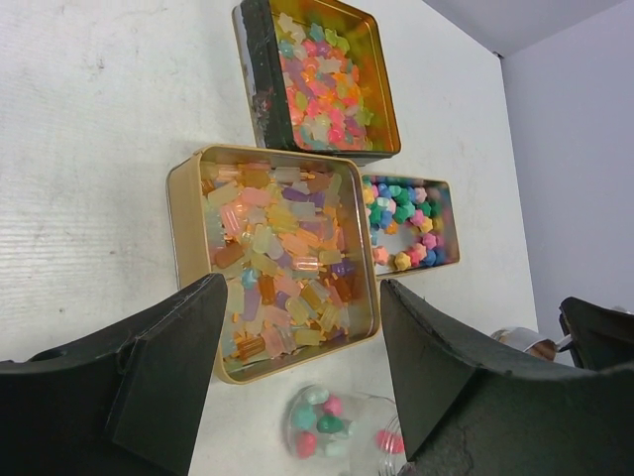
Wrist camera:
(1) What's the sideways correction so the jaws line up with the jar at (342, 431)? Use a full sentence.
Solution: Lining my fingers up with the jar at (342, 431) takes a sideways move of 31 mm to the right.
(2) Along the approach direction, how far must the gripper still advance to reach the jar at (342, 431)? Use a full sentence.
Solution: The gripper's remaining advance to be level with the jar at (342, 431) is 15 mm.
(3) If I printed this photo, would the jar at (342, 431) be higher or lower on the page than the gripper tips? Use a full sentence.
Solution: The jar at (342, 431) is lower in the photo.
